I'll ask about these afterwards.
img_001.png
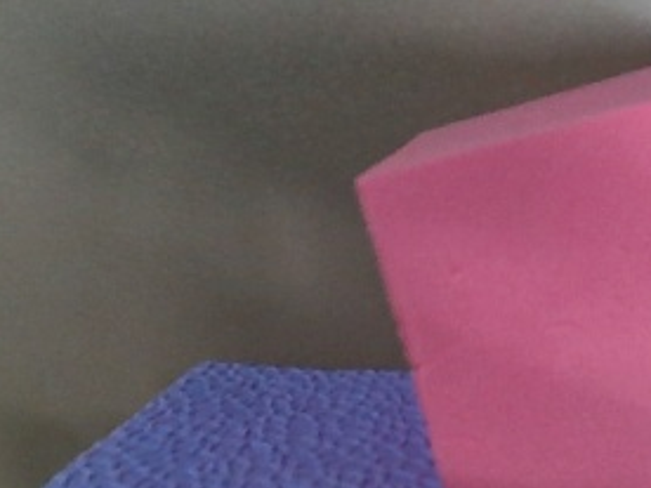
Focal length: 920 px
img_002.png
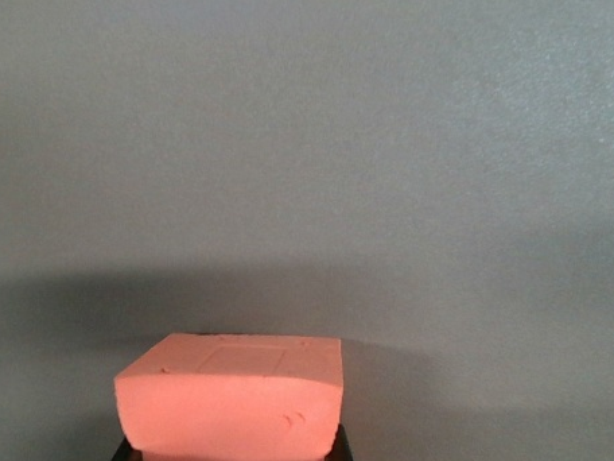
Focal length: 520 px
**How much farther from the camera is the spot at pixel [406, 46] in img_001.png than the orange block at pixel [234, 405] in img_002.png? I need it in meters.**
0.037 m.

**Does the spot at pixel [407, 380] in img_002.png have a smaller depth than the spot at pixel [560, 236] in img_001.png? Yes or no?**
No.

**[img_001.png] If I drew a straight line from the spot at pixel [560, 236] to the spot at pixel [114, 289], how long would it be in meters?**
Around 0.113 m.

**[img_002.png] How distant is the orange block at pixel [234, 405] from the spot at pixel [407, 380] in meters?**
Around 0.081 m.

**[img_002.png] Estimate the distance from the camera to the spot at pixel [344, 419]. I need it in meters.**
Around 0.189 m.

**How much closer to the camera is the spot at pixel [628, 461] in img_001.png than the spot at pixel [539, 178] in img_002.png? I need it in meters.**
0.075 m.

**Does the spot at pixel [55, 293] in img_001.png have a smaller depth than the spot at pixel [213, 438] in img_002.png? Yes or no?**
No.

